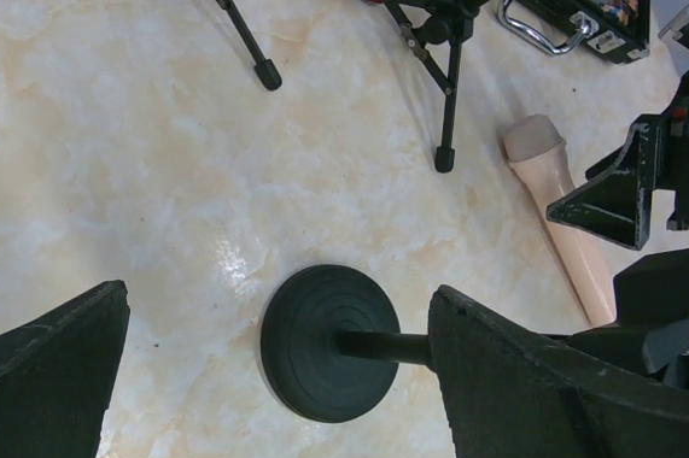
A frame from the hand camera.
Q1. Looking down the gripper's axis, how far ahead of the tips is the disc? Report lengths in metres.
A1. 0.067

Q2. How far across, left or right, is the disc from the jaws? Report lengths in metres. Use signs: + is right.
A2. 0.039

